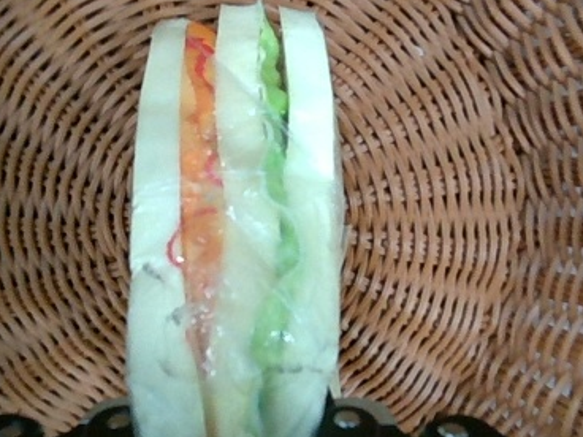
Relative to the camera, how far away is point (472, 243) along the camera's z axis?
0.223m

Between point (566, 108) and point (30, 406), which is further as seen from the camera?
point (30, 406)

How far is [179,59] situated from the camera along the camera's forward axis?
15.2 cm

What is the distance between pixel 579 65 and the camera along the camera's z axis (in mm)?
189

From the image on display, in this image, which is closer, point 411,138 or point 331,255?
point 331,255

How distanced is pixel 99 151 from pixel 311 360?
0.126 meters

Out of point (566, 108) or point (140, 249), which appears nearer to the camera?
point (140, 249)

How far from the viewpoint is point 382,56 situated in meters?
0.211

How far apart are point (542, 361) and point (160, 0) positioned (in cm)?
18.0

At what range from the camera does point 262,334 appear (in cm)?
12.2

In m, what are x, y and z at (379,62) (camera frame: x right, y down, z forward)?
(0.031, -0.055, 0.211)

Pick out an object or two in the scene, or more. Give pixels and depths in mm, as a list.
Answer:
- sandwich (240, 263): 126 mm

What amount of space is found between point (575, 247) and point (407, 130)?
69mm

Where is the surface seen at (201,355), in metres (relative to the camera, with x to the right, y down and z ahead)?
(-0.017, 0.026, 0.119)

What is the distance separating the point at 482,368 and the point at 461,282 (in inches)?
1.26

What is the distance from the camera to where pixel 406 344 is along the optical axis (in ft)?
0.747

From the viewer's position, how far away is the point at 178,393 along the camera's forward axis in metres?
0.117

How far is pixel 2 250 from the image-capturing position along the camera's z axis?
21.8 cm
